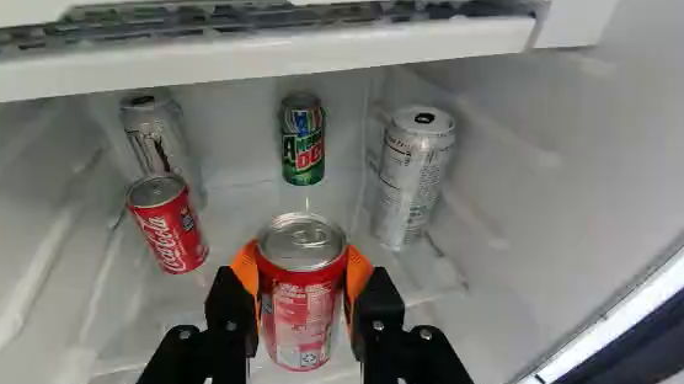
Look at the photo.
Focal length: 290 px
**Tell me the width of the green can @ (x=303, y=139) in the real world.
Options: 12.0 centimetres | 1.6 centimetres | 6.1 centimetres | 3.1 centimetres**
6.1 centimetres

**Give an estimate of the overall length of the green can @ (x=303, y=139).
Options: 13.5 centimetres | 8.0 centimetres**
13.5 centimetres

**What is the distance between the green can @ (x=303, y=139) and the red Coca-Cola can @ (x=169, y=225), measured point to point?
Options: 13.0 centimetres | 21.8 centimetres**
21.8 centimetres

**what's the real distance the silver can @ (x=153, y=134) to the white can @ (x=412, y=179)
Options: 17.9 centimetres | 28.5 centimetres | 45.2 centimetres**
28.5 centimetres

